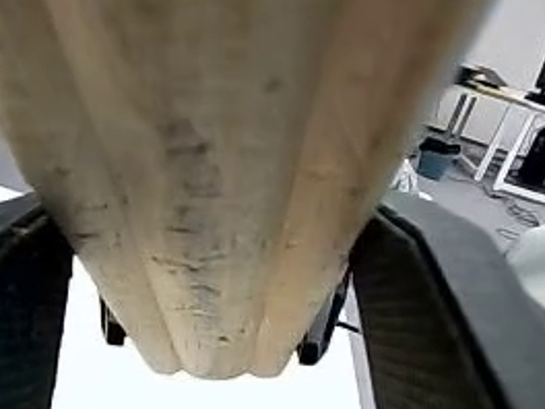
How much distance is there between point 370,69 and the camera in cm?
5.4

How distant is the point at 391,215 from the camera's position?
81mm

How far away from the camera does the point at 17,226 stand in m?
0.074

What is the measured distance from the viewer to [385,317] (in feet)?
0.274

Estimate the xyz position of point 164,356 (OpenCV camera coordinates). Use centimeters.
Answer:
(-2.3, 3.2, 13.2)

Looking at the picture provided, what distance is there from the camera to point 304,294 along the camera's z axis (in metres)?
0.098

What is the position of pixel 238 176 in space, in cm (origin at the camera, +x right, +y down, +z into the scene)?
(-0.4, -0.3, 6.8)

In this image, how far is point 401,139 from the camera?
6.3 centimetres

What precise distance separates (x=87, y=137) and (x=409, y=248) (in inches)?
1.51

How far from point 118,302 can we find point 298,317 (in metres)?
0.031

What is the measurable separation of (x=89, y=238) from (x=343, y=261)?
0.035 metres

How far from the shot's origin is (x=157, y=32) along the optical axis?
0.166 ft

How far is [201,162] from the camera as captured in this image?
0.066 meters

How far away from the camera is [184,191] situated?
7.0 cm

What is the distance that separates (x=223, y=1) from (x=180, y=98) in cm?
1.2

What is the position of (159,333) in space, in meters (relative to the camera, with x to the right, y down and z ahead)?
(-0.021, 0.024, 0.118)
